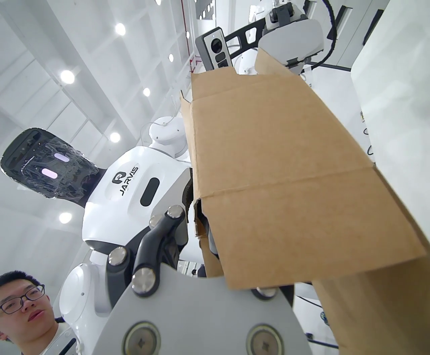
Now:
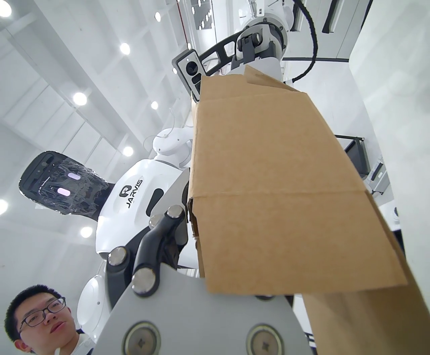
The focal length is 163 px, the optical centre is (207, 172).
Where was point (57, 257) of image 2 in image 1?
[33, 241]
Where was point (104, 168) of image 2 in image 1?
[88, 153]
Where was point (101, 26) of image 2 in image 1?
[97, 3]
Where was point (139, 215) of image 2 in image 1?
[133, 204]
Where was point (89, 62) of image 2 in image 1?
[80, 38]
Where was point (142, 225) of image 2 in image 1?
[137, 216]
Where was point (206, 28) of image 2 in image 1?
[207, 19]
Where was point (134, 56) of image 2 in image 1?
[129, 38]
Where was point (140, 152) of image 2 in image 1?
[128, 139]
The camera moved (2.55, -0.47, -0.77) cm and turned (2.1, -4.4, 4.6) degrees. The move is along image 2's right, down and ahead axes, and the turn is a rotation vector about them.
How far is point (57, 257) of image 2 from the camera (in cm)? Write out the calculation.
Match in image 1: (33, 241)
Lens distortion: too large to triangulate
Depth by eye ≈ 312.5 cm
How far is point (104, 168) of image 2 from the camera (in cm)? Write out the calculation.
Match in image 1: (88, 153)
Lens distortion: small
Corrected for the turn = (88, 153) rotated by (-2.1, 4.4, -4.6) degrees = (106, 168)
Parallax in x = 106 - 104 = 2 px, too small to triangulate
Depth by eye ≈ 381.6 cm
